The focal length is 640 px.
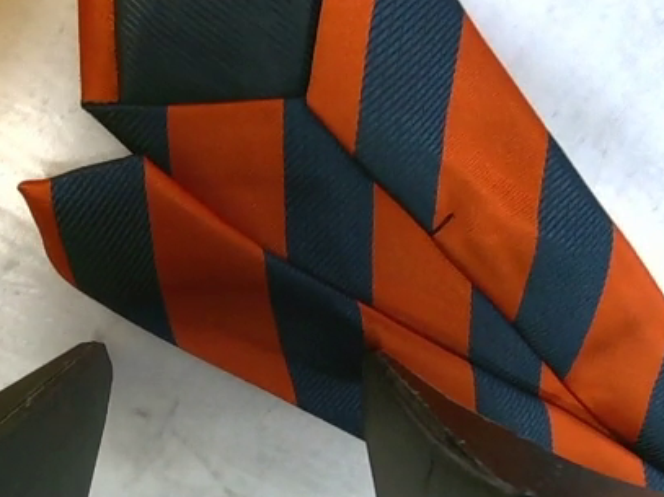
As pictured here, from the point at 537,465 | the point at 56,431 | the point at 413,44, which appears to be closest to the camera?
the point at 537,465

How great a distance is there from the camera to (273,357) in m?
0.148

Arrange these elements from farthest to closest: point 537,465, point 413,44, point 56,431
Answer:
point 413,44 → point 56,431 → point 537,465

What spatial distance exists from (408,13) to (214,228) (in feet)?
0.187

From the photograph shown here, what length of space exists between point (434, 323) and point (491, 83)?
0.173 feet

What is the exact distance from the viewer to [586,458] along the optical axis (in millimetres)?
162

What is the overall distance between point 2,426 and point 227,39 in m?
0.082

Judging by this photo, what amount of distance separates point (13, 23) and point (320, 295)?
8.3 centimetres

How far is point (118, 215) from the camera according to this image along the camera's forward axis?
130 mm

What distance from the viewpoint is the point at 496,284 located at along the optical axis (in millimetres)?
148

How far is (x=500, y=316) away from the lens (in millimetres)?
152

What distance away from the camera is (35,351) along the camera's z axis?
14.3cm

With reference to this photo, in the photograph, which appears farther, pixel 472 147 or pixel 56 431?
pixel 472 147

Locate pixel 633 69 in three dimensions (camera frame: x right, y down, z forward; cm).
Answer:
(6.3, -3.8, 14.6)

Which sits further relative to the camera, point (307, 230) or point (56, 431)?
point (307, 230)

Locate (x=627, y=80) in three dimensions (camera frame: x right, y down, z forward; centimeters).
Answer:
(6.2, -3.6, 14.7)

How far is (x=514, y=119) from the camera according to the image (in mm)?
140

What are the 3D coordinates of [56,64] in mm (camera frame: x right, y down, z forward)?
(-55, -37, 125)

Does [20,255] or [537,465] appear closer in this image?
[537,465]

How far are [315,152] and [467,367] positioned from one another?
6.2 centimetres

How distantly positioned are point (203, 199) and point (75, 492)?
65mm

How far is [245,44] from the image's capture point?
127mm

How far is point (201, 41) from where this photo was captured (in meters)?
0.125
